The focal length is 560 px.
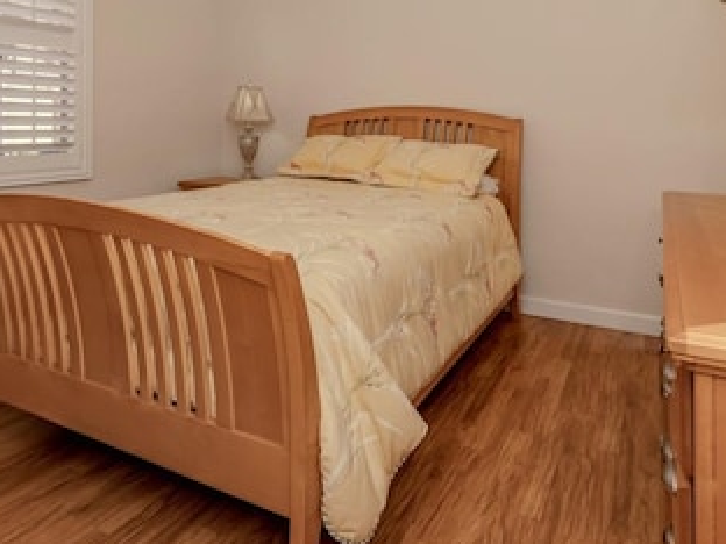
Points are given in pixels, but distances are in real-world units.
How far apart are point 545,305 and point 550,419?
1.11m

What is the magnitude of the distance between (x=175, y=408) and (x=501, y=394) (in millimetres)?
1309

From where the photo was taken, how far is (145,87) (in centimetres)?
347

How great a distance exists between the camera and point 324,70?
355 cm

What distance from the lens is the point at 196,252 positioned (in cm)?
123

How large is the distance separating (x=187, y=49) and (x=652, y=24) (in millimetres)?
2873

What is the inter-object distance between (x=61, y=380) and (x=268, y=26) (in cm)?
280

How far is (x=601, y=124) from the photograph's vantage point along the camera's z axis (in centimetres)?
279

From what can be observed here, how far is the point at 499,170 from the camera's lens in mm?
2996

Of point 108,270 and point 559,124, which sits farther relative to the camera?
point 559,124

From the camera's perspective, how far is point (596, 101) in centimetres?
277

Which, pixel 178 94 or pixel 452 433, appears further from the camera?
pixel 178 94

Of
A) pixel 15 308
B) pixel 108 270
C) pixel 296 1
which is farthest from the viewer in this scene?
pixel 296 1

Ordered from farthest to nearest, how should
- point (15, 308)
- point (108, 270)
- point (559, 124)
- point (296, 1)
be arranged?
point (296, 1)
point (559, 124)
point (15, 308)
point (108, 270)

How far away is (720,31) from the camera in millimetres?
2420

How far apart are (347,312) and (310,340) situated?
8.9 inches

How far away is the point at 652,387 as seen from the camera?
92.7 inches

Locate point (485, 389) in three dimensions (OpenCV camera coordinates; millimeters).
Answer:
(504, 442, 2364)

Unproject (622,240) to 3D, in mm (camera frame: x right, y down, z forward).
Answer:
(1363, -183, 2871)

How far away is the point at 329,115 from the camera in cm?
351

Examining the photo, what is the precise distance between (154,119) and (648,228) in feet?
9.80

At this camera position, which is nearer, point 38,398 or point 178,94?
point 38,398

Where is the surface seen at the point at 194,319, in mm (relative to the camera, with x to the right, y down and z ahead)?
(-375, 90, 1357)
